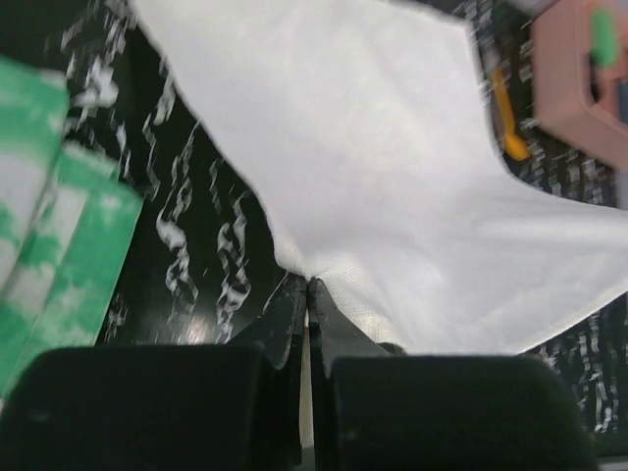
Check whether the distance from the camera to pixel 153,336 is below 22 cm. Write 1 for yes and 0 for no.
0
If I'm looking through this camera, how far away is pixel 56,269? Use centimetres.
About 27.4 cm.
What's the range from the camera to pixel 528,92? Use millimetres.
Estimated at 636 mm.
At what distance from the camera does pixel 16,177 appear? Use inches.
Roughly 10.1 in from the viewpoint.
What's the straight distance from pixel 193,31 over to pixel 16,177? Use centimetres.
Somewhere around 18.7 cm.
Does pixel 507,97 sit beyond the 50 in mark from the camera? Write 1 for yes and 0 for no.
0
